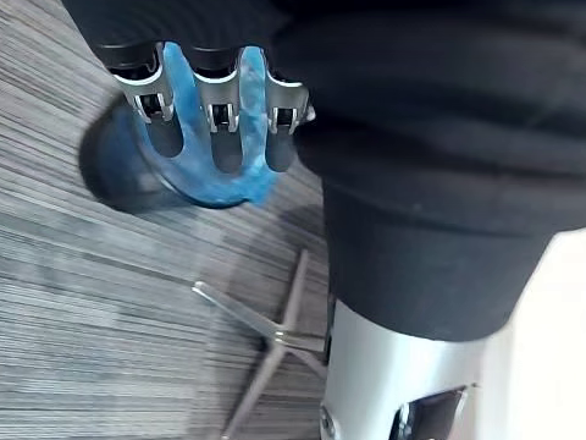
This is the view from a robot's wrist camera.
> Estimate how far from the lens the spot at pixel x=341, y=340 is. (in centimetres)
9.5cm
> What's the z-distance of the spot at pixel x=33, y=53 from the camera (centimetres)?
57.1cm
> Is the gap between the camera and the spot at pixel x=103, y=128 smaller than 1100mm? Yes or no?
yes
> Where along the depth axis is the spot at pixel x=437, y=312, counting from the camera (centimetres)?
7.7cm
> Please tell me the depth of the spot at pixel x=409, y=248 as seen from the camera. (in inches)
2.7in
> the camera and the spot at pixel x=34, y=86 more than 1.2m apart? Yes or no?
no
